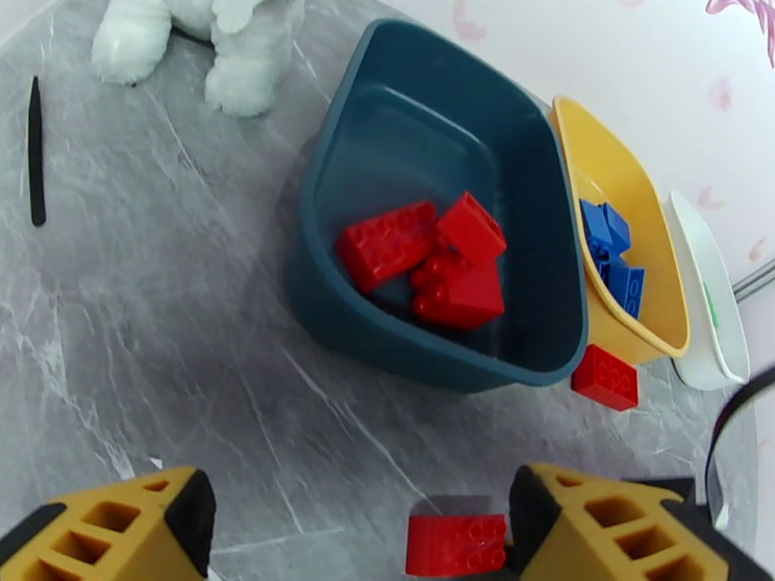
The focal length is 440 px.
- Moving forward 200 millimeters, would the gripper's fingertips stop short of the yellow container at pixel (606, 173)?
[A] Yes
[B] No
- A
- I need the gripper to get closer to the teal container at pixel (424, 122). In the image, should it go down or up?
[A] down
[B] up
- B
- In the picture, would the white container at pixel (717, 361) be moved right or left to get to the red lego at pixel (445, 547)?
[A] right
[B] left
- B
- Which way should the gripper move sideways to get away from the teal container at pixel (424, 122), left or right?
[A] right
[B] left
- B
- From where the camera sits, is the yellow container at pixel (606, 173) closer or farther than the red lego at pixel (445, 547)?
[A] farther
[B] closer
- A
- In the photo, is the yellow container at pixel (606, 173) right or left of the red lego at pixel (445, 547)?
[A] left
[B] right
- B
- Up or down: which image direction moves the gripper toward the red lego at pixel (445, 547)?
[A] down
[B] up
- A
